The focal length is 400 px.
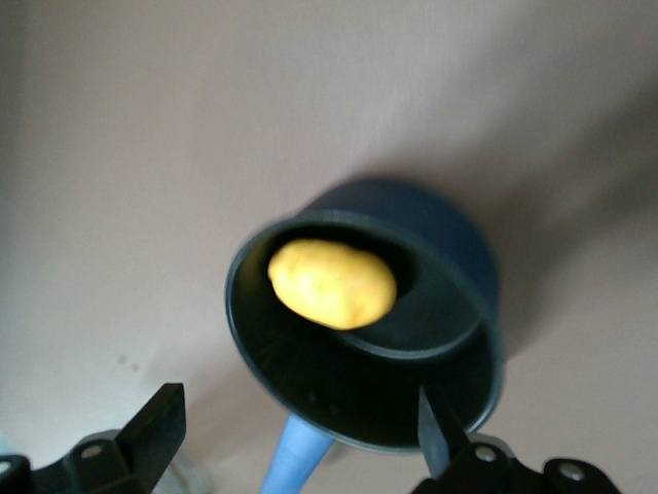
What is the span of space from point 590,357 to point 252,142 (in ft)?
0.921

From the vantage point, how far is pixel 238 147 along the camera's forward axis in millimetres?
303

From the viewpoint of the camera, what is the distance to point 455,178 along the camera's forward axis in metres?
0.252

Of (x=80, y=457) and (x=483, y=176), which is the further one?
(x=483, y=176)

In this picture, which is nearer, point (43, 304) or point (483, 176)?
point (483, 176)

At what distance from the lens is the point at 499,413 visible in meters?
0.316

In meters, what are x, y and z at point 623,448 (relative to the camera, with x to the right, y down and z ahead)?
(0.211, 0.144, 0.286)

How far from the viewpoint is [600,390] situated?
0.898 ft

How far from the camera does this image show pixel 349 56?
0.246 metres

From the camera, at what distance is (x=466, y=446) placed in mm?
108

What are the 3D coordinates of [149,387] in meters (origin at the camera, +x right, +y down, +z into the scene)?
(-0.235, 0.179, 0.510)

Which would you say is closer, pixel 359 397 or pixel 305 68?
pixel 305 68

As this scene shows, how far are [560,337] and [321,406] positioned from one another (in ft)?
0.560

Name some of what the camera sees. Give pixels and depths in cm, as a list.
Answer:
- pot (463, 257): 20.3 cm
- potato (331, 284): 23.1 cm

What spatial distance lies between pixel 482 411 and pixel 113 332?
17.52 inches

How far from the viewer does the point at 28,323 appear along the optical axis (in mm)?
560

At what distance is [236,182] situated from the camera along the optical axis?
31.7 cm

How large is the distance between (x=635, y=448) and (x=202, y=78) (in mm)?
410
